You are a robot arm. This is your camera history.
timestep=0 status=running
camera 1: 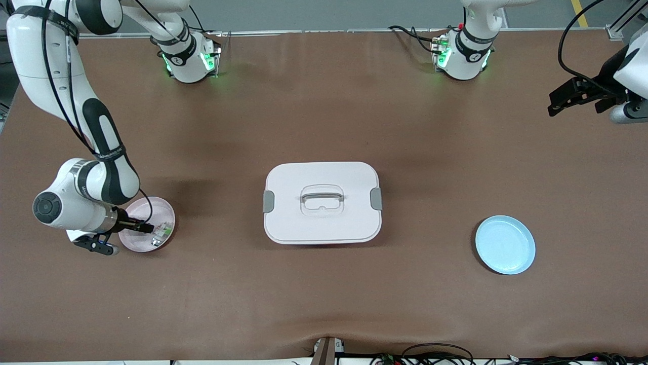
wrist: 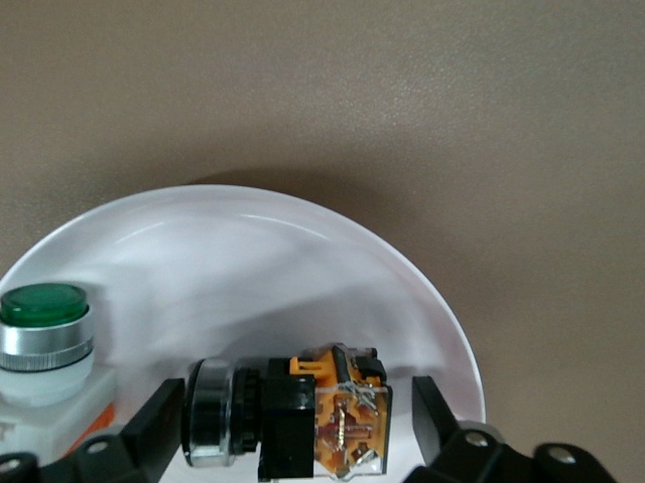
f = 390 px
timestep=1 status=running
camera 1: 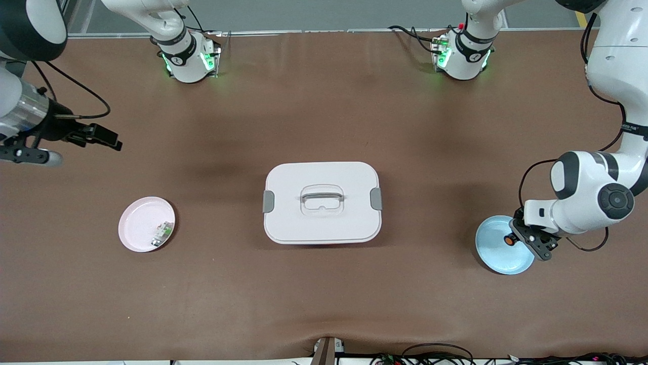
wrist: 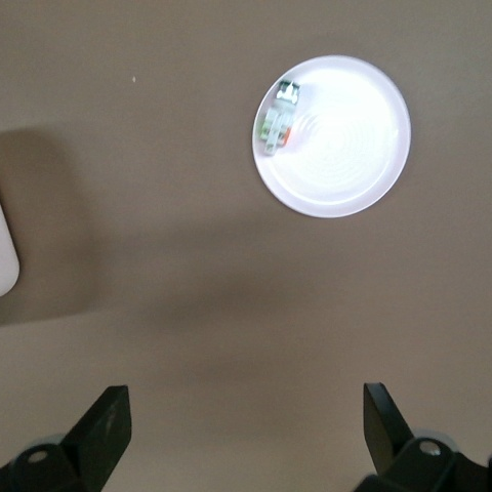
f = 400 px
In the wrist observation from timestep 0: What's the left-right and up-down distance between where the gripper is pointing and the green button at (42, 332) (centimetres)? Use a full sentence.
Lining the jaws up with the green button at (42, 332) requires a translation of 7.8 cm to the left and 3.6 cm up.

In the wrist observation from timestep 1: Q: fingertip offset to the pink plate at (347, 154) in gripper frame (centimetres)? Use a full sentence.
The TCP reaches the pink plate at (347, 154) after a tool-frame translation of 10.6 cm to the right, 13.6 cm up and 33.9 cm forward.

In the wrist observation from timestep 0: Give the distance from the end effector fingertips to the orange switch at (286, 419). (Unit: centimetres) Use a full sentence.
The gap from the gripper tips to the orange switch at (286, 419) is around 3.7 cm.

